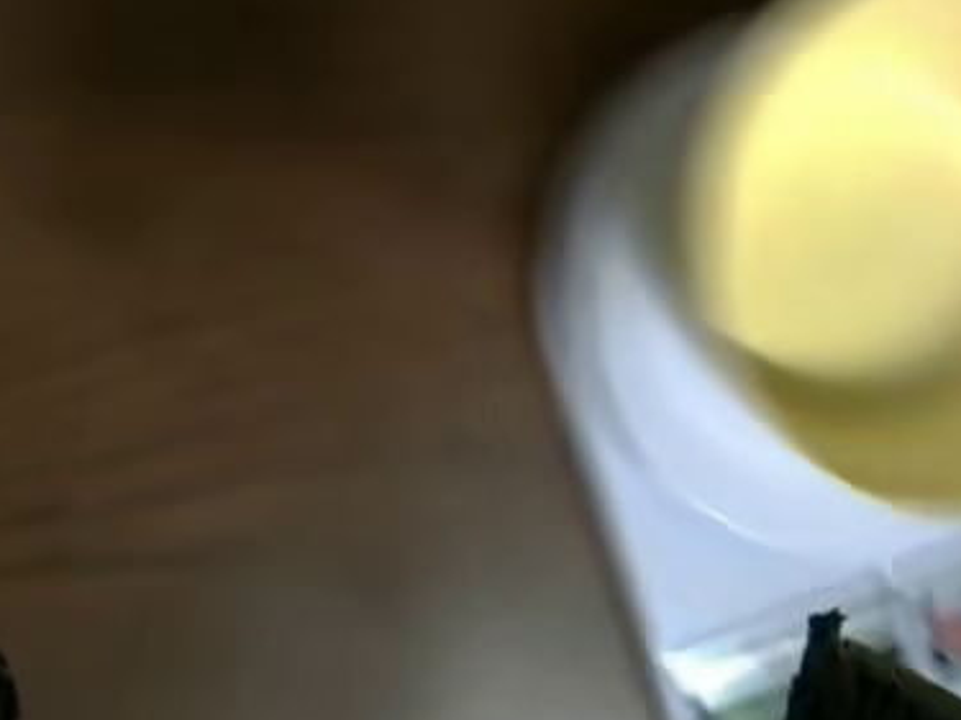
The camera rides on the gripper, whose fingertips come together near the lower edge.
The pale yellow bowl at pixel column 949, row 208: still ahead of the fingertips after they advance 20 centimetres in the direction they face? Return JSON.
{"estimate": false}
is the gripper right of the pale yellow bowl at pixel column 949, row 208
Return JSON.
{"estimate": false}
